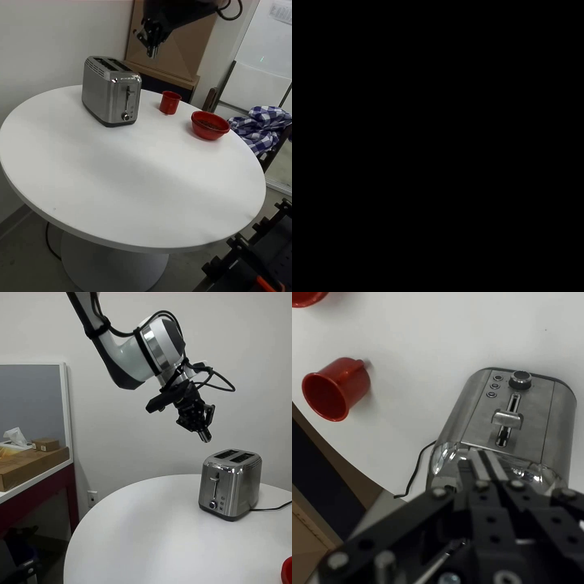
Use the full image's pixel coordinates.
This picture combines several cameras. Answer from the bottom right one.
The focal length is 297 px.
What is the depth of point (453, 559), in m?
0.09
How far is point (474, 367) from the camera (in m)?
0.44
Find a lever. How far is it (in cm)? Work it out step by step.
Location: (507, 419)
Opposite edges: (493, 415), (522, 421)
Span in pixels = √((522 − 493)² + (421 − 415)²) = 30 px
Real span ≈ 3.0 cm
Depth = focal length × real span / span in pixels = 297 × 3.0 / 30 = 29.7 cm
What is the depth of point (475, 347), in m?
0.42
